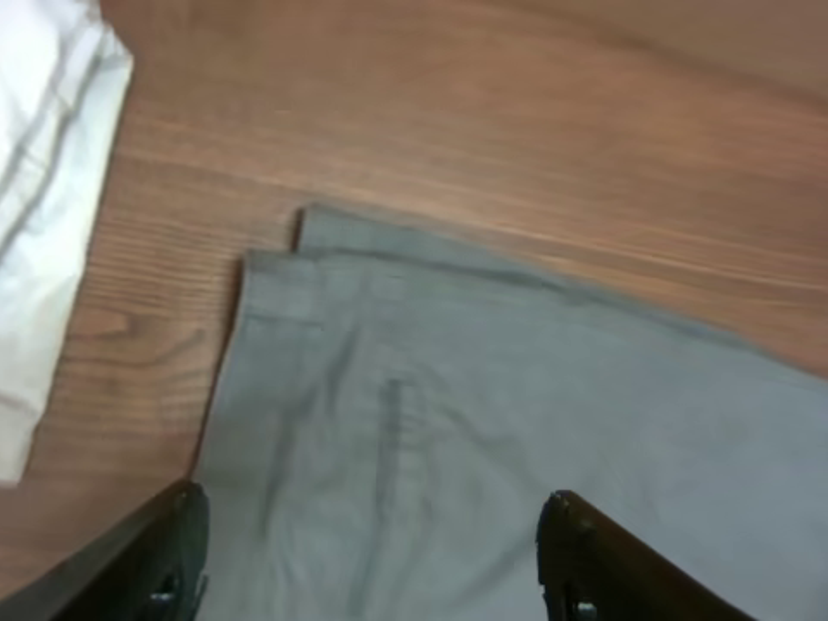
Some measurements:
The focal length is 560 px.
how far is the shorts located at (514, 433) in front of gripper along the direction its pointing Answer: 20.4 centimetres.
How far to the left or right of where the gripper is pointing is the shorts located at (514, 433)? Answer: 8.3 centimetres right.
